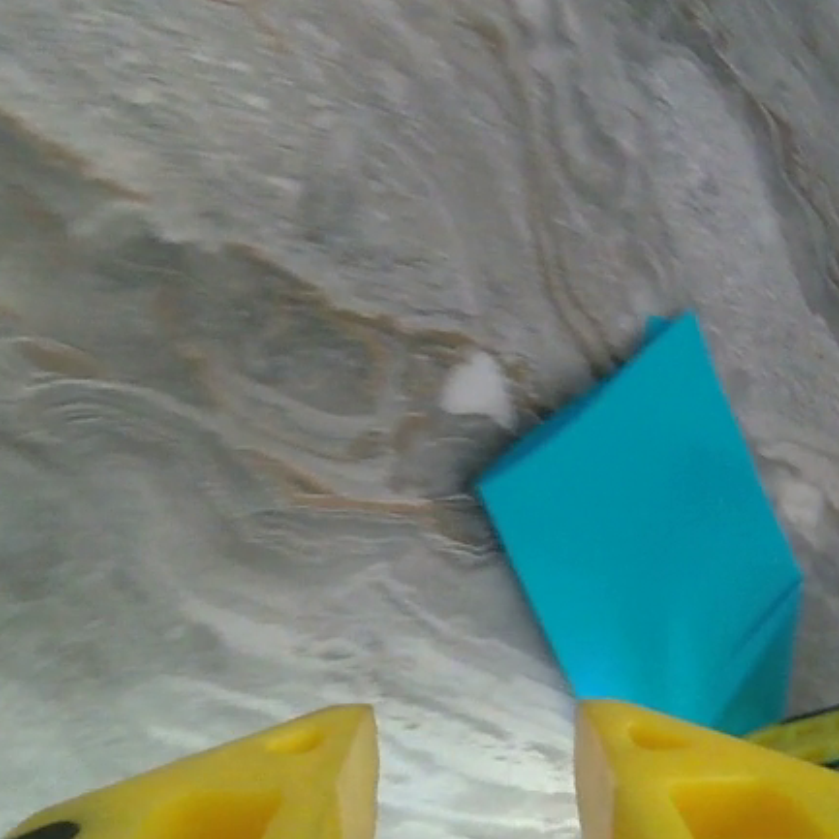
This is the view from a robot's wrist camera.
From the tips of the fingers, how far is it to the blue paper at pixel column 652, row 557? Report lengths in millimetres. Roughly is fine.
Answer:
Distance from the claw tips to the blue paper at pixel column 652, row 557 is estimated at 136 millimeters.
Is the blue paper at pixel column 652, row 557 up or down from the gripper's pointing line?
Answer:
In the gripper's own frame, the vertical direction toward the blue paper at pixel column 652, row 557 is down.
